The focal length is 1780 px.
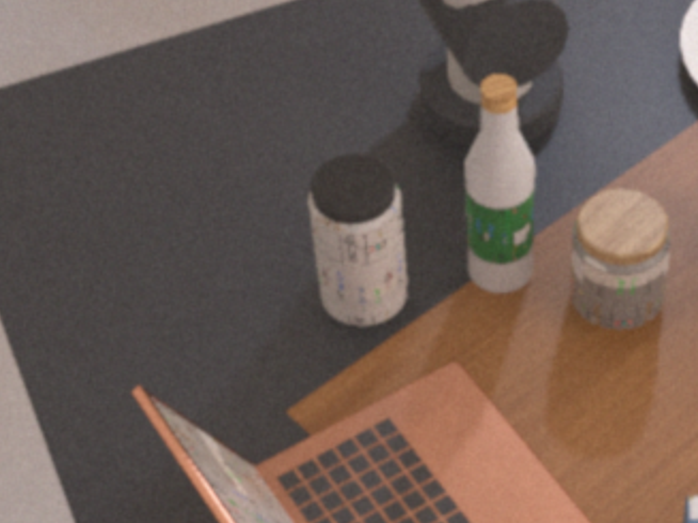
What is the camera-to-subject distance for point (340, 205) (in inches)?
59.60

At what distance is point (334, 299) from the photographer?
160.3 centimetres

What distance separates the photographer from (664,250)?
1542 millimetres

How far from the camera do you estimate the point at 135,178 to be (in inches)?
69.38

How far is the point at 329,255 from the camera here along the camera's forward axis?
155.4 centimetres

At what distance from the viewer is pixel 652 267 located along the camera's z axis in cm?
153.6
